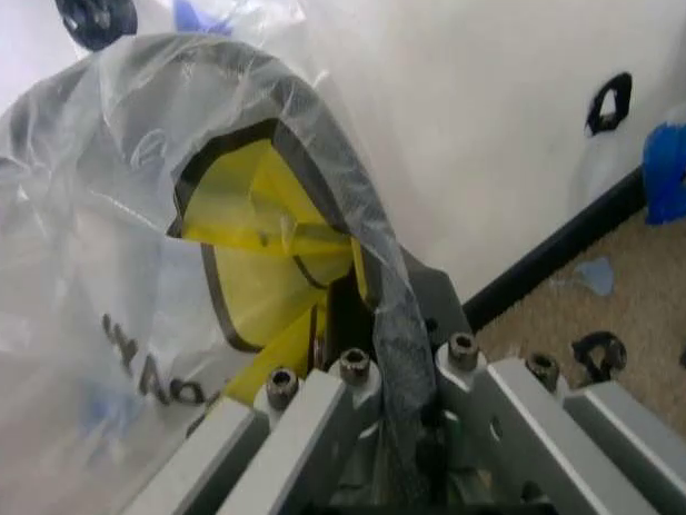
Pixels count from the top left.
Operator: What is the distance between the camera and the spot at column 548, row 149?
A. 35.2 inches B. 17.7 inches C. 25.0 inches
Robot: B
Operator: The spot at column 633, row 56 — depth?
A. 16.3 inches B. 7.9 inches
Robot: A
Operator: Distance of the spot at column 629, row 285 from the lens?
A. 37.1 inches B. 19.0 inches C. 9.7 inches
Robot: B
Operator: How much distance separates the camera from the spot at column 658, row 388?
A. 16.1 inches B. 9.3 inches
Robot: A
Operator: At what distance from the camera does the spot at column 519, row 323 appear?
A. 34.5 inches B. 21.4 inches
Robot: B
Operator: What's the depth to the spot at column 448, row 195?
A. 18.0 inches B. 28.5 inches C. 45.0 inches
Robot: A
